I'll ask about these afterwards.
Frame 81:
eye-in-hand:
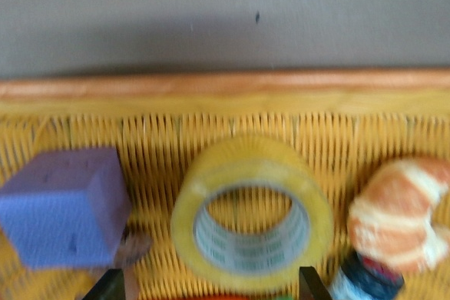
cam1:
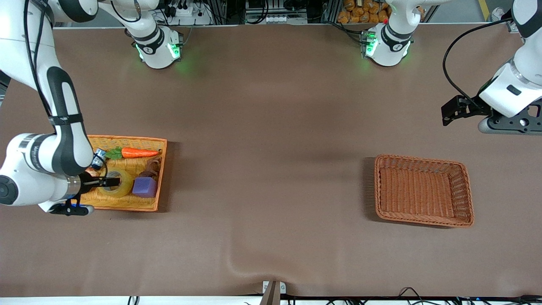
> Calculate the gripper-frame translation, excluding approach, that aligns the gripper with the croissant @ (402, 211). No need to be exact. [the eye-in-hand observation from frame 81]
right: 13cm / up: 2cm
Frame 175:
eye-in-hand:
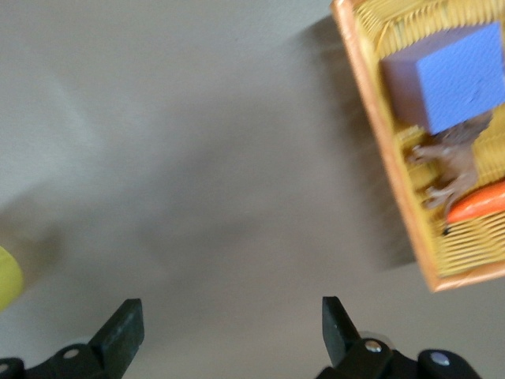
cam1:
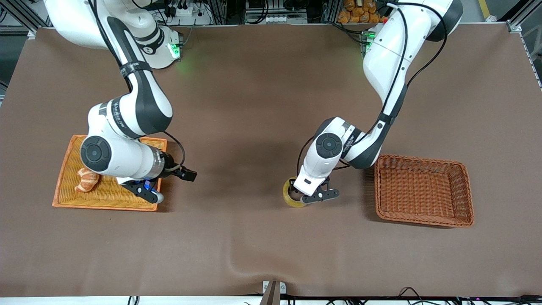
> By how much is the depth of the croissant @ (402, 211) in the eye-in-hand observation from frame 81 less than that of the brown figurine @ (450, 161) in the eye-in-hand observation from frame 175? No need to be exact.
8cm
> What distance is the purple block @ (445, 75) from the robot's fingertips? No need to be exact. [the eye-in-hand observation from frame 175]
approx. 22cm
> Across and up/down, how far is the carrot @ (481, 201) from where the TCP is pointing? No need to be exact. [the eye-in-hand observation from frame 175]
right: 24cm / up: 3cm
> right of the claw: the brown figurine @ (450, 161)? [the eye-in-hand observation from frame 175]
yes
